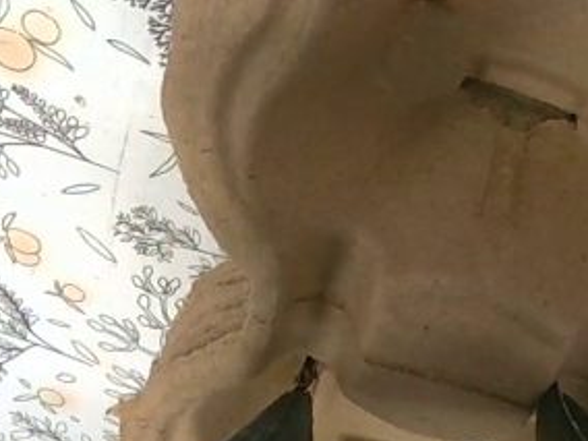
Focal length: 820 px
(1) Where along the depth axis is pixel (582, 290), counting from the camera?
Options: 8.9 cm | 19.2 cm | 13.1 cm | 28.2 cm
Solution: 13.1 cm
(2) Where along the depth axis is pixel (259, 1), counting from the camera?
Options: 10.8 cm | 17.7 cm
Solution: 10.8 cm
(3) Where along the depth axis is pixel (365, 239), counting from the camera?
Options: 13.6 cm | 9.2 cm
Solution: 13.6 cm
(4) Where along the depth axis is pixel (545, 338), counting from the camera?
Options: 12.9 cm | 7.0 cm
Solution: 12.9 cm
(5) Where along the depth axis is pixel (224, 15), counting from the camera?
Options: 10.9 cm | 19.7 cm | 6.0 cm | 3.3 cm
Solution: 10.9 cm
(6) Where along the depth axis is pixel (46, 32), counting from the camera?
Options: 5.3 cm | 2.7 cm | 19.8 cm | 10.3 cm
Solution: 19.8 cm
